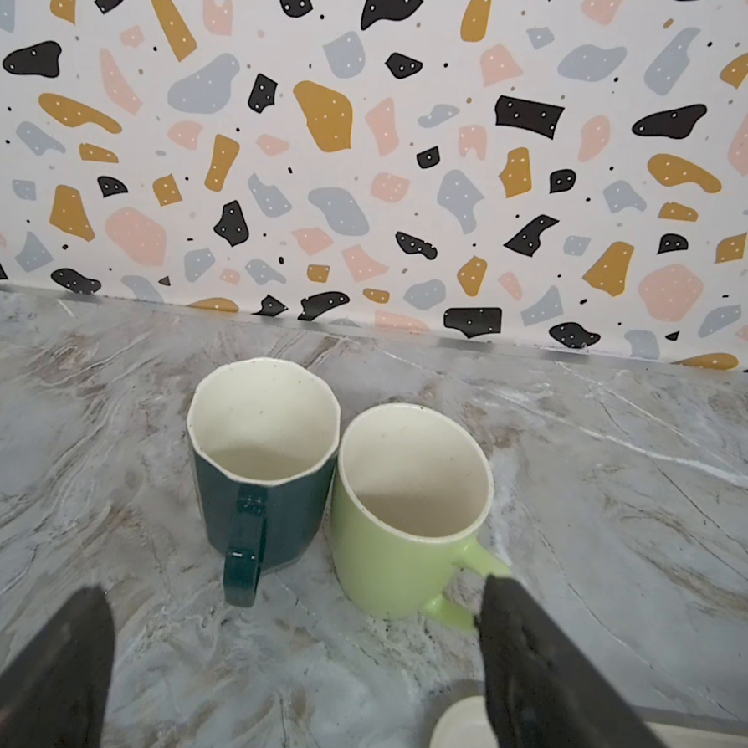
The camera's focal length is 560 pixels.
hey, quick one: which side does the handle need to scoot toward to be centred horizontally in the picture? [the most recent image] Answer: Right.
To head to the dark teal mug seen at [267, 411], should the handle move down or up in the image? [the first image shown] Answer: Up.
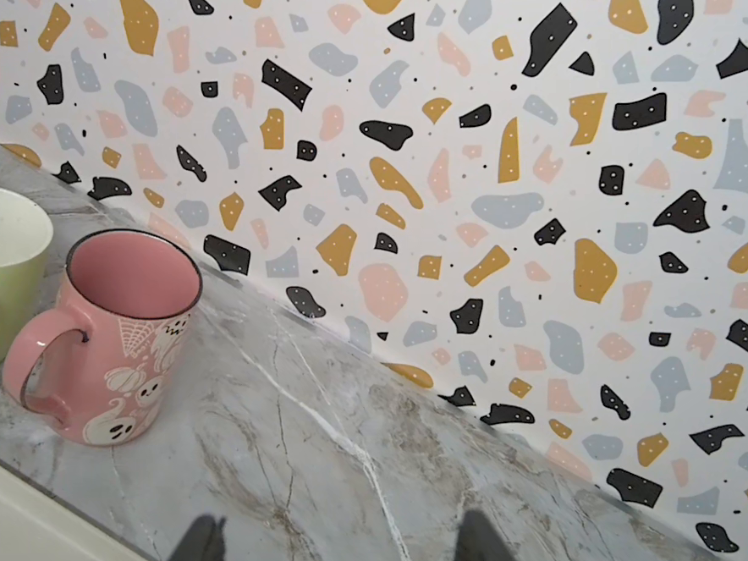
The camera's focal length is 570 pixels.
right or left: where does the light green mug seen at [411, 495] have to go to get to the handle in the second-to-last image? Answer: Left.
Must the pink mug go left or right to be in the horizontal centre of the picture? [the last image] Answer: Right.
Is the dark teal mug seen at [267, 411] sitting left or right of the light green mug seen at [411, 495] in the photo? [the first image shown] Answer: Left.
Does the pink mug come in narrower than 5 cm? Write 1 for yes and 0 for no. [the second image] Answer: 0
